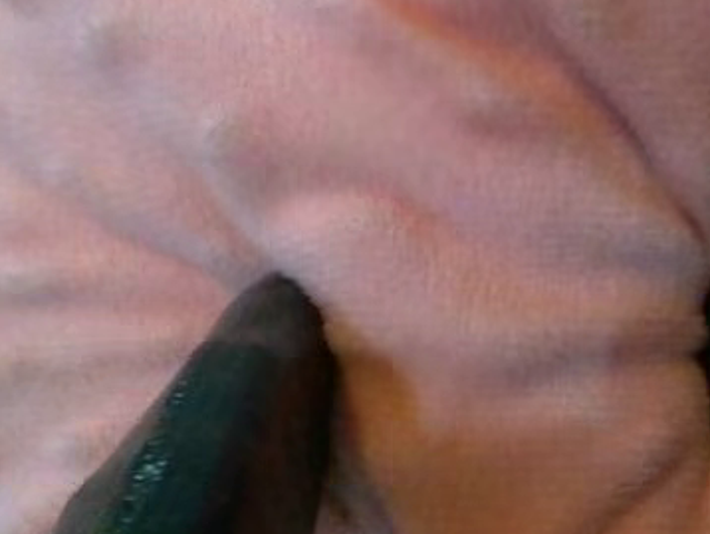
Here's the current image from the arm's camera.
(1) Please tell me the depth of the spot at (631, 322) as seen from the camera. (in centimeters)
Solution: 8.3 cm
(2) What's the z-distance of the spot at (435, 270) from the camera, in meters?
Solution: 0.085 m
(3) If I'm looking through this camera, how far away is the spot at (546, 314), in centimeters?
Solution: 8.3 cm
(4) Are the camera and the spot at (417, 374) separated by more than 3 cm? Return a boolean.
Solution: true
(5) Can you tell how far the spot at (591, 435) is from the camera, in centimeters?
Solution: 8.3 cm
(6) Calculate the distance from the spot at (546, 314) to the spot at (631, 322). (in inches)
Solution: 0.4 in
